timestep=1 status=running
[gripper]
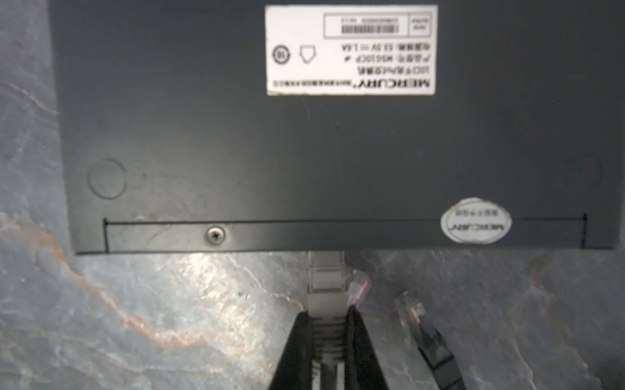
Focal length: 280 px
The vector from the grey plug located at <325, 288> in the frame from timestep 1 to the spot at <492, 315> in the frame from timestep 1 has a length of 2.8 in.
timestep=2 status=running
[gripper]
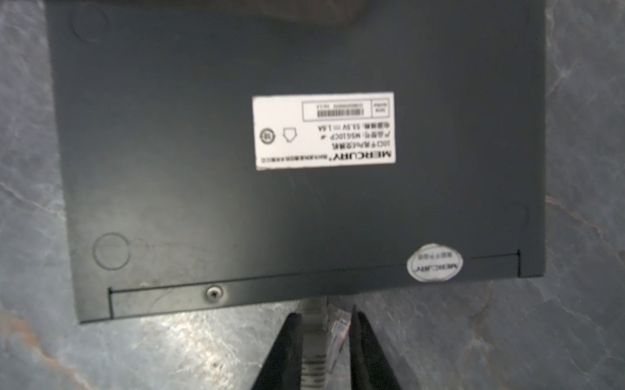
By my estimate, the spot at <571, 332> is 5.1 in from the camera.
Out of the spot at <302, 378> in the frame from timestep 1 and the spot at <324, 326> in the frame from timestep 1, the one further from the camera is the spot at <324, 326> in the frame from timestep 1.
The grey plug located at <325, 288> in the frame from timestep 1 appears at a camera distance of 3.6 in.
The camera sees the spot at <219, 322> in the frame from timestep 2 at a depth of 4.7 in.
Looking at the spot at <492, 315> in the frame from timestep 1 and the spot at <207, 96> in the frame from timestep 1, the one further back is the spot at <492, 315> in the frame from timestep 1.
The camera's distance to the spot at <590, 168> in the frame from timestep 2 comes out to 4.8 in.
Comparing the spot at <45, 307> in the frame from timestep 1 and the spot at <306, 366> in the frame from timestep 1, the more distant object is the spot at <45, 307> in the frame from timestep 1.
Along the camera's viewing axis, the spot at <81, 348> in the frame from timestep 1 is 4.7 in out.
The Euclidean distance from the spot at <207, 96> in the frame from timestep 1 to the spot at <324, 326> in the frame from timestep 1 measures 2.9 in.
